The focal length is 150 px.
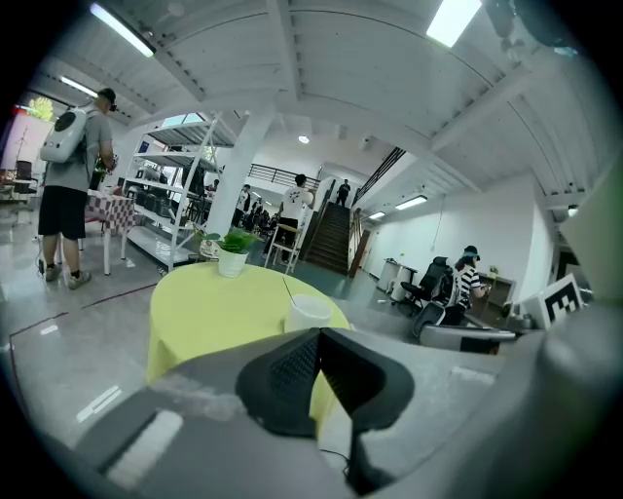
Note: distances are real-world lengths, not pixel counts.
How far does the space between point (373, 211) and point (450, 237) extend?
9.079ft

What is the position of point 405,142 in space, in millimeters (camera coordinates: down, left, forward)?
(-1420, -1191, 1479)

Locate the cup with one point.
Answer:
(309,311)

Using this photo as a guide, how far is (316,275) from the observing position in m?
2.659

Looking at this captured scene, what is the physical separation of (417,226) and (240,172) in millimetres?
3753

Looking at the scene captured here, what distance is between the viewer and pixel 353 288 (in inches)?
102.81

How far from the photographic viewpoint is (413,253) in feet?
9.802

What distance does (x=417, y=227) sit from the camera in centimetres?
309.9

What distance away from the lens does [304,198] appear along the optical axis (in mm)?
2410

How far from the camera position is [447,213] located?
87.51 inches

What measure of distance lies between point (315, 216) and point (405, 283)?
2325mm

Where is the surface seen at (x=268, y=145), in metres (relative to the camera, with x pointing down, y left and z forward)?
(-4.885, 2.131, 5.778)

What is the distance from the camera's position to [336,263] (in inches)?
145.57

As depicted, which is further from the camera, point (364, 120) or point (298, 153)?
point (298, 153)

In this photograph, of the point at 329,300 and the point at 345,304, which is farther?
the point at 345,304

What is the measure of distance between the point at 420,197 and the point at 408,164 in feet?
2.619

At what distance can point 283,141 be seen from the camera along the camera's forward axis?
571.8 cm

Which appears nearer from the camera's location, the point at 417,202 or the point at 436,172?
the point at 436,172
